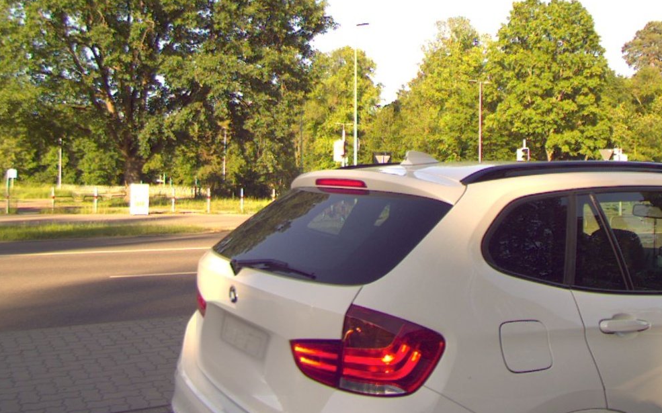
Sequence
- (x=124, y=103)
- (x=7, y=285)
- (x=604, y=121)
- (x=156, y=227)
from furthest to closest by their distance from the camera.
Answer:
1. (x=604, y=121)
2. (x=124, y=103)
3. (x=156, y=227)
4. (x=7, y=285)

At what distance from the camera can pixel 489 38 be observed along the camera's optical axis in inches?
2834

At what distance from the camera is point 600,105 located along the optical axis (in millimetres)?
68019

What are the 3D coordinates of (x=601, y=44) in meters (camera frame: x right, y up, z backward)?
(28.12, 16.17, -67.83)

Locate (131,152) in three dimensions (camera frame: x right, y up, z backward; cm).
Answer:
(-1136, 297, -3769)

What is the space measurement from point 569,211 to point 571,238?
0.14 m

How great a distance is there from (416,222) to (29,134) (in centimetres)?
3796

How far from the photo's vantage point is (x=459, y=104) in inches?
2981

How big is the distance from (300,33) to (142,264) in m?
26.1

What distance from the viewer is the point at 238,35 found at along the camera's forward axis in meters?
36.7

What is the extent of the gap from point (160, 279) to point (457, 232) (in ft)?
24.1

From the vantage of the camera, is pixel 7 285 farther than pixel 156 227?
No

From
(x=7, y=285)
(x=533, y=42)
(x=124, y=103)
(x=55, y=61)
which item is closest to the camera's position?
(x=7, y=285)

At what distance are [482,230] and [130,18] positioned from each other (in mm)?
31386

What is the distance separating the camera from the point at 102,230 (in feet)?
55.5

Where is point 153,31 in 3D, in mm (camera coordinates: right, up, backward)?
(-8920, 8436, -32953)

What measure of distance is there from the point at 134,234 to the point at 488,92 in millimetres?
61435

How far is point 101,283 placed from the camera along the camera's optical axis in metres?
8.42

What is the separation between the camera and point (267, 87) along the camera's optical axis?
121 feet

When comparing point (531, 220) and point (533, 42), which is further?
point (533, 42)

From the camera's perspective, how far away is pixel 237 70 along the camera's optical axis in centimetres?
3127

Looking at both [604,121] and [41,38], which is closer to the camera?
[41,38]

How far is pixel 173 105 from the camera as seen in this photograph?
36205mm
